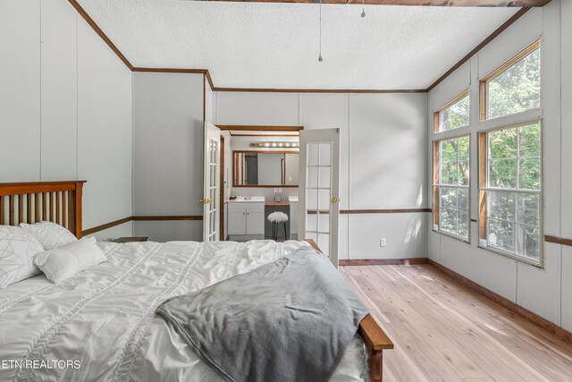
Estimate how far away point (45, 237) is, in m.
1.778
